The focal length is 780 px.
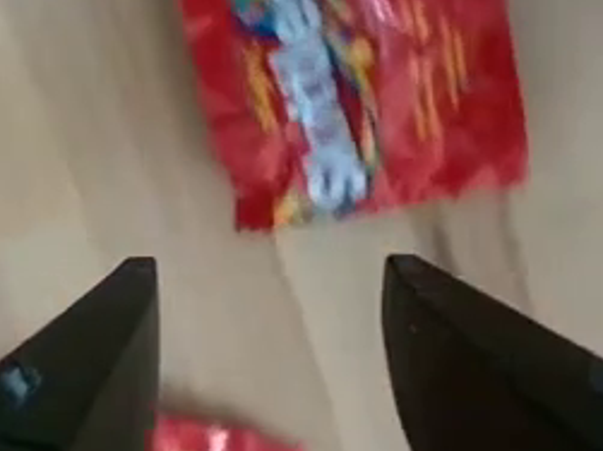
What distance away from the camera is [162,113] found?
18.8 centimetres

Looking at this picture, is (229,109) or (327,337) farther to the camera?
(327,337)

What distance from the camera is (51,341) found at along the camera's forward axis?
7.6 centimetres

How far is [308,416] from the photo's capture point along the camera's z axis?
0.719ft

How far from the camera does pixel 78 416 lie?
62 millimetres

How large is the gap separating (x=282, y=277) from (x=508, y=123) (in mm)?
67

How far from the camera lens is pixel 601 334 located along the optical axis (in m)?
0.222

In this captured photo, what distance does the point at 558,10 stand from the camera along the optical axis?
19.2 centimetres

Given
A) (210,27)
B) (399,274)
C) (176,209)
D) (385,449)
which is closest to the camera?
(399,274)

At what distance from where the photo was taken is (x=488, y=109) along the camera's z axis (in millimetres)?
188

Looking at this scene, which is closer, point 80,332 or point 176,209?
point 80,332

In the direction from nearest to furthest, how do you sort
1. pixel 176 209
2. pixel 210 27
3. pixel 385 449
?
pixel 210 27 → pixel 176 209 → pixel 385 449

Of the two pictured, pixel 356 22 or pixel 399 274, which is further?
pixel 356 22

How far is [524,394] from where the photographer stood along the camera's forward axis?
2.93 inches

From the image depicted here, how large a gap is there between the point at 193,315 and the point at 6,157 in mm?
63

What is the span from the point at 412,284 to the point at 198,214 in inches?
4.12

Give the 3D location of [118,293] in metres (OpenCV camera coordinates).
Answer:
(-0.021, 0.008, 0.090)

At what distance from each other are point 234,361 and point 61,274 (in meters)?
0.051

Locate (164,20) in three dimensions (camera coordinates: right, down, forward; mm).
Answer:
(-33, -49, 180)

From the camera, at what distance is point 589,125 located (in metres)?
0.203

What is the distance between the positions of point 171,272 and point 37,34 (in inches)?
2.68

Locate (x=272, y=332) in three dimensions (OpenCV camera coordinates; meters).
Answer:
(-0.008, 0.028, 0.210)

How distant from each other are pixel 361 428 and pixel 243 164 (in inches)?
3.30
